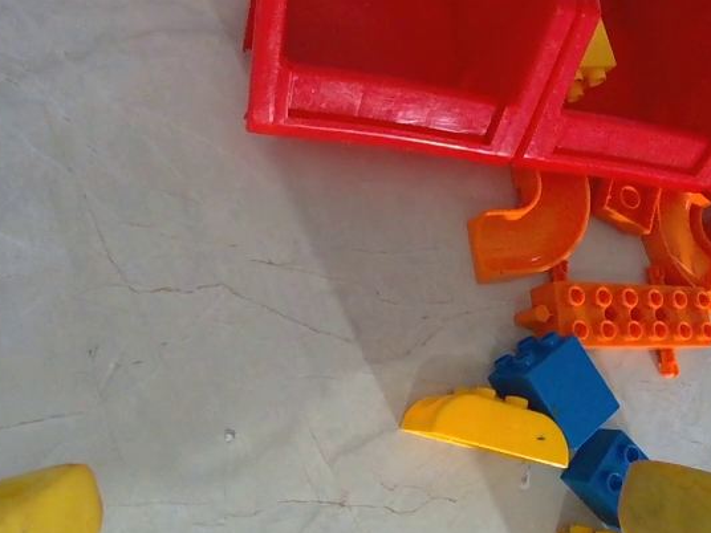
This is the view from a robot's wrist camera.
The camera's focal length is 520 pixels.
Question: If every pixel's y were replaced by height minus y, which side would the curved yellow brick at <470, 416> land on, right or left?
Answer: right

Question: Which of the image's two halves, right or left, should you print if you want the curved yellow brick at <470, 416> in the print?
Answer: right

